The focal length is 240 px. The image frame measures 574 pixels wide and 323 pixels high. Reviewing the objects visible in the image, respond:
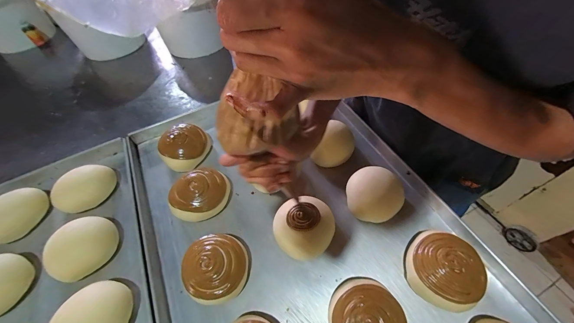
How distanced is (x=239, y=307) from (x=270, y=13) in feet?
1.193

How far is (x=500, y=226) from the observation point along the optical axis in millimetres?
1132

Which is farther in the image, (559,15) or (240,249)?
(240,249)

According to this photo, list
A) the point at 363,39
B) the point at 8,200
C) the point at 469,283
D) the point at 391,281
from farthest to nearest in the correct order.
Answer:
the point at 8,200
the point at 391,281
the point at 469,283
the point at 363,39

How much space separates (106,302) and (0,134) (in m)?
0.551

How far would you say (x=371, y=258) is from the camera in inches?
14.82

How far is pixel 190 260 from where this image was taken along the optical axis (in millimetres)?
338

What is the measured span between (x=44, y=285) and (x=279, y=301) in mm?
361

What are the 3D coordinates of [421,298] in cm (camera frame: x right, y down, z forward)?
(18.6, 18.9, 33.7)

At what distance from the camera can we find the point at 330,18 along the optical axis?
141 millimetres

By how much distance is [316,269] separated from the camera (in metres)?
0.370

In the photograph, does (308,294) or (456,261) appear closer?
(456,261)

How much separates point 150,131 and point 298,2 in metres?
0.484

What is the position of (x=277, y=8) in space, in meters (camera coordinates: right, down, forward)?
(-0.006, -0.087, 0.139)

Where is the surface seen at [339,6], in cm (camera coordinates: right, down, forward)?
(3.0, -8.9, 14.0)

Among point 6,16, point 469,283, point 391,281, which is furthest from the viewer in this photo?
point 6,16

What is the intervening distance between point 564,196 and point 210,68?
4.104ft

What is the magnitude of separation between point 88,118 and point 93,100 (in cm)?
7.2

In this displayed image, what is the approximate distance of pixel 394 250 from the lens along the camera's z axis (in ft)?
1.262

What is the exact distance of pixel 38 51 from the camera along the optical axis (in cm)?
78.0

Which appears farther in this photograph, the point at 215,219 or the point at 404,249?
the point at 215,219

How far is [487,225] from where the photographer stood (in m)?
1.162

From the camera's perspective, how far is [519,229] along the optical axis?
42.21 inches
